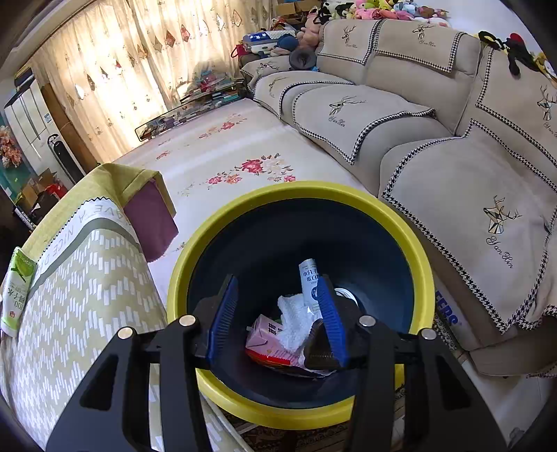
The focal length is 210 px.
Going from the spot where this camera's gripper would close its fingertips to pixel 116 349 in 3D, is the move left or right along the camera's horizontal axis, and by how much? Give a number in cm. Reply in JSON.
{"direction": "left", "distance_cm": 5.8}

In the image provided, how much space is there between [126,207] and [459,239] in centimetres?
81.5

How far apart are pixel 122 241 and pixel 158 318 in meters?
0.106

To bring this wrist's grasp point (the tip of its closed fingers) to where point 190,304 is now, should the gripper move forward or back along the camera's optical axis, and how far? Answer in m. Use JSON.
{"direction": "forward", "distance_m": 0.056}

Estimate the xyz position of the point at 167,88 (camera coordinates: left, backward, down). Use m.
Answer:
(1.334, -1.957, -1.708)

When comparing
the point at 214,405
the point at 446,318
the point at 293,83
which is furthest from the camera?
the point at 293,83

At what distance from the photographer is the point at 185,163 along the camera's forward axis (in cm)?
131.9

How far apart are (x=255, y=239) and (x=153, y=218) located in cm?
34.8

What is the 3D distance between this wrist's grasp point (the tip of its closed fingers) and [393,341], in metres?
0.079

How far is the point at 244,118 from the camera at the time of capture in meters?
1.610

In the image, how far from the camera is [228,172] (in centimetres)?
113.0

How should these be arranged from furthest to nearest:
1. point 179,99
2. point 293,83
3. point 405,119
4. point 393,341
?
point 179,99
point 293,83
point 405,119
point 393,341

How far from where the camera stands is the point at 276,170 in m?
1.057

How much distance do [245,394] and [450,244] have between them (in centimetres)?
60.6

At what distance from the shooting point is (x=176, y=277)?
0.184m

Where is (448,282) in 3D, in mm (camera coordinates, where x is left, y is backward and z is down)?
(-561, -516, 178)

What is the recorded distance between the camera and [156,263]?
80.7 cm

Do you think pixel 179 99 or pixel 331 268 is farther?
pixel 179 99

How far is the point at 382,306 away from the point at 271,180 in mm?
869

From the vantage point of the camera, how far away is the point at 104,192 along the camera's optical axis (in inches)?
9.45

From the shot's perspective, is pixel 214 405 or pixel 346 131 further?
pixel 346 131

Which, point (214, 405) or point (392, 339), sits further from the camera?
point (214, 405)

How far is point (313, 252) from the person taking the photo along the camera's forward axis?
289 mm

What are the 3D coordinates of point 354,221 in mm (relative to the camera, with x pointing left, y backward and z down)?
(-86, -227, -7)

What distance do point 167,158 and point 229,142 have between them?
0.546m

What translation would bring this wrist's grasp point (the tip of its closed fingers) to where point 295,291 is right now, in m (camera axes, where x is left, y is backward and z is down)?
(-0.027, -0.189, 0.061)

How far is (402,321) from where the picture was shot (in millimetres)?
159
